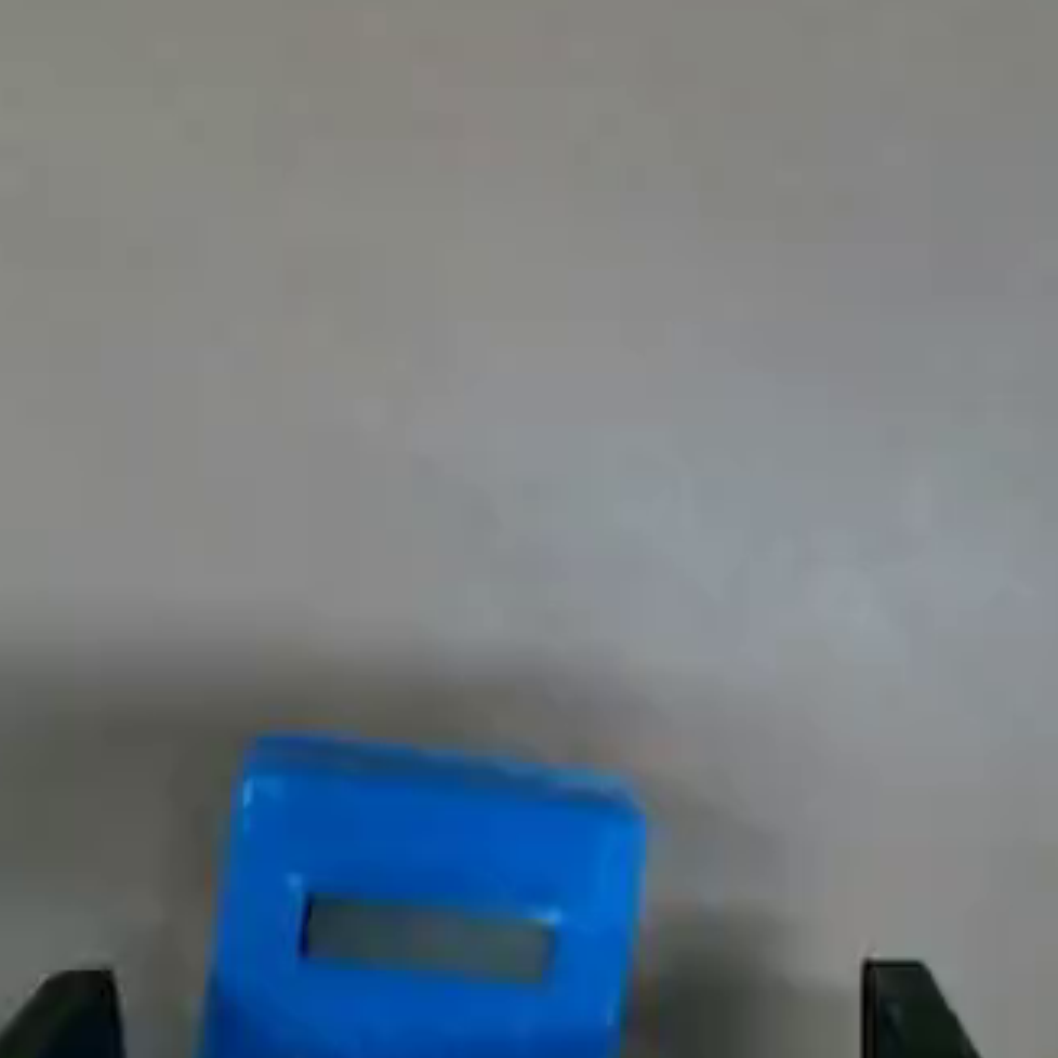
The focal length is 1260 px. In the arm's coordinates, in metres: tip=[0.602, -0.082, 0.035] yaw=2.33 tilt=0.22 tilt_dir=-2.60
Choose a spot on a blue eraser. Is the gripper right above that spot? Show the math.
Blue eraser: at (397, 1027)
Where the gripper would land: (503, 974)
Offset right in the picture ≈ -0.013 m
Offset up in the picture ≈ -0.003 m
Picture right, in the arm's axes = (cos(yaw), sin(yaw)) = (cos(2.33), sin(2.33)) = (-0.688, 0.725)
Picture up, in the arm's axes = (-sin(yaw), cos(yaw)) = (-0.725, -0.688)
Move = offset right × picture right + offset up × picture up = -0.013 × (-0.688, 0.725) + (-0.003) × (-0.725, -0.688) = (0.011, -0.007) m
Goal = tip + move = (0.602, -0.082) + (0.011, -0.007) = (0.613, -0.089) m
Distance to move = √(0.011² + (-0.007)²) = 0.013 m
Lined up (within 0.02 m)? 0.013 < 0.02, so yes
